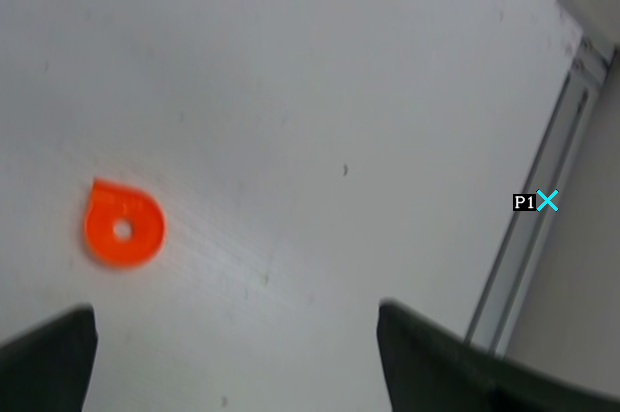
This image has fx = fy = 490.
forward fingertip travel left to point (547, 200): 258 millimetres
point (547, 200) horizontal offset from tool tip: 292 millimetres to the right
